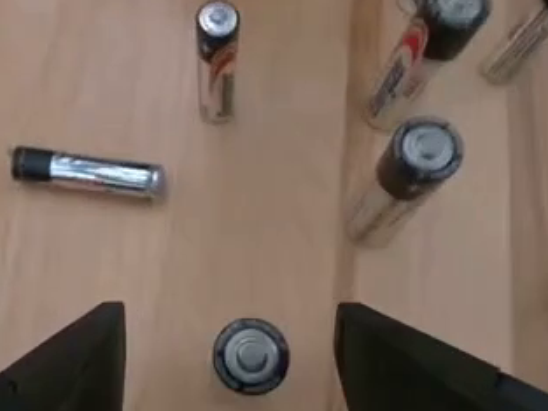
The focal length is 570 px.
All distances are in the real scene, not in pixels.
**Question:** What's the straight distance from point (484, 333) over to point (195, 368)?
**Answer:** approx 7.7 cm

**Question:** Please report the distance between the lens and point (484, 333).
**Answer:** Approximately 15.8 cm.

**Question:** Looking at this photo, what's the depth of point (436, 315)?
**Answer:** I'd estimate 15.9 cm.

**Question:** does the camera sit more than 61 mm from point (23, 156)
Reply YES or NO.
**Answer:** YES

